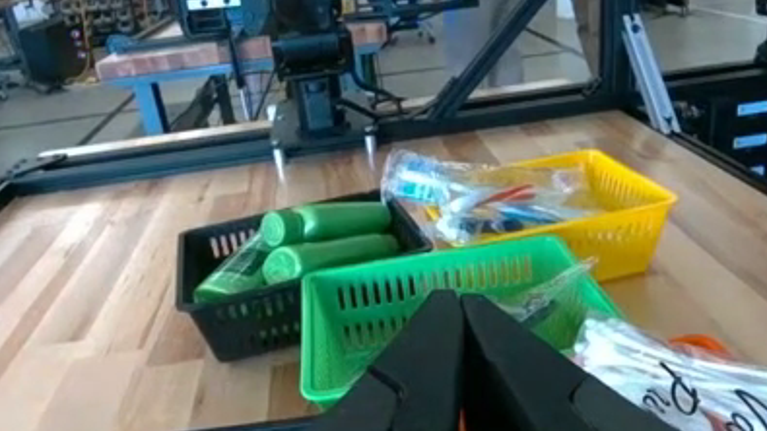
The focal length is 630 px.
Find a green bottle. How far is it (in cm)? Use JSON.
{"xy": [300, 259], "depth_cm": 37.5}
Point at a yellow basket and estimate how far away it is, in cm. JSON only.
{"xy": [614, 237], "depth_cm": 40.6}
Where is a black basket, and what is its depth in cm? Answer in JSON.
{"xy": [247, 323], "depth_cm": 37.9}
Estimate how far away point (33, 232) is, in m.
0.628
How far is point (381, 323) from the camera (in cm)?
38.2
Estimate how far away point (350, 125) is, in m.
0.759
